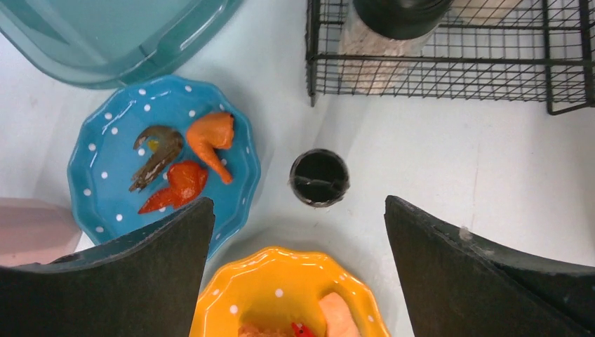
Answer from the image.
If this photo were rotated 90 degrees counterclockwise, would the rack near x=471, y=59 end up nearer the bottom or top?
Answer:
top
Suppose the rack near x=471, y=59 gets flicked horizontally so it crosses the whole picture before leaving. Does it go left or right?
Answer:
left
